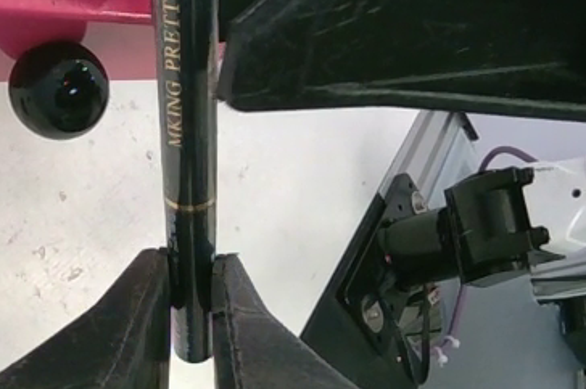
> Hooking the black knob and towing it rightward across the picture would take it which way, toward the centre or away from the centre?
toward the centre
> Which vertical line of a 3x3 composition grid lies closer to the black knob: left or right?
left
